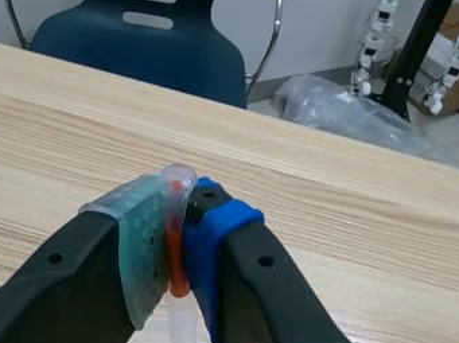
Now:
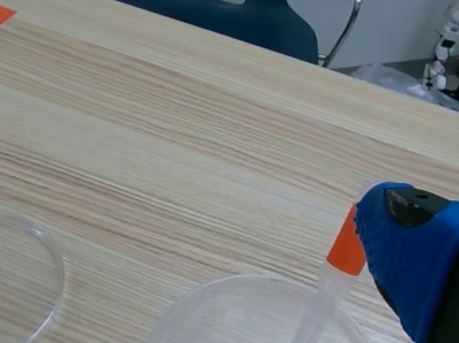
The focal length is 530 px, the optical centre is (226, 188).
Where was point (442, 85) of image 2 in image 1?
[367, 91]
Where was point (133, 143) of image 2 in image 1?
[61, 193]
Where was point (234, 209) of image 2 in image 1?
hidden
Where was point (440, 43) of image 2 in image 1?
[363, 52]
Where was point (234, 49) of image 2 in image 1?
[152, 94]
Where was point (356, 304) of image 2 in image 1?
hidden
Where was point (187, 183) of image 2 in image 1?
hidden
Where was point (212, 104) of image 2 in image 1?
[132, 150]
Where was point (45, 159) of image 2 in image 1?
out of view
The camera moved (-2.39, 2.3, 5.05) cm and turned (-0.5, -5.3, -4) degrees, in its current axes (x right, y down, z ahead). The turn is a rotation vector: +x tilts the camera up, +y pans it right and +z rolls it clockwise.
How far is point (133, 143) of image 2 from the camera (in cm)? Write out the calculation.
In image 1: (61, 193)
Lens distortion: small
With the camera's turn undone = (61, 193) rotated by (0.5, 5.3, 4) degrees = (114, 179)
Parallax in y = 179 - 143 = 36 px
Pixels from centre = 179 - 188 = -9 px
Depth = (focal length * move down - pixels from centre * move ahead) / parallax = (530 * 2.3 - (-9) * 5.05) / 36 = (1219 - (-45.45)) / 36 = 1264.45 / 36 = 35.1 cm
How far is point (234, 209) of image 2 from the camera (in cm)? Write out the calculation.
In image 1: hidden, so can't triangulate
Depth: about 32.3 cm
